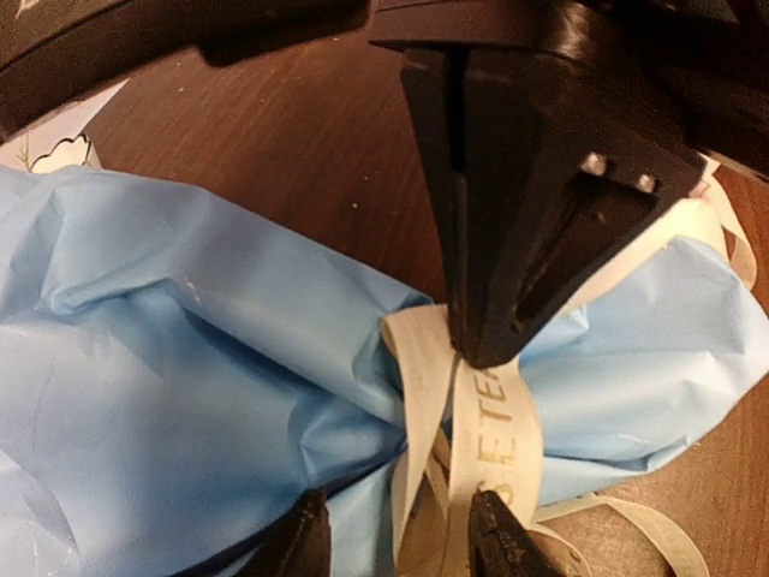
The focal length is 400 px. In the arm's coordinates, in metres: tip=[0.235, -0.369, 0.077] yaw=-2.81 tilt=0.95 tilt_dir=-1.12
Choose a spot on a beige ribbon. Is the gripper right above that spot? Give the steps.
Beige ribbon: at (505, 410)
Where the gripper would land: (402, 510)
Offset right in the image: about 0.029 m
Offset up in the image: about 0.026 m
Image right, in the arm's axes = (cos(yaw), sin(yaw)) = (cos(-2.81), sin(-2.81)) = (-0.946, -0.326)
Image up, in the arm's axes = (-sin(yaw), cos(yaw)) = (0.326, -0.946)
Move = offset right * image right + offset up * image up = 0.029 * (-0.946, -0.326) + 0.026 * (0.326, -0.946) = (-0.019, -0.034) m
Goal = tip + move = (0.235, -0.369) + (-0.019, -0.034) = (0.216, -0.403) m
Length of the move = sqrt((-0.019)^2 + (-0.034)^2) = 0.039 m
Lined up (within 0.02 m)? 0.039 >= 0.02, so no
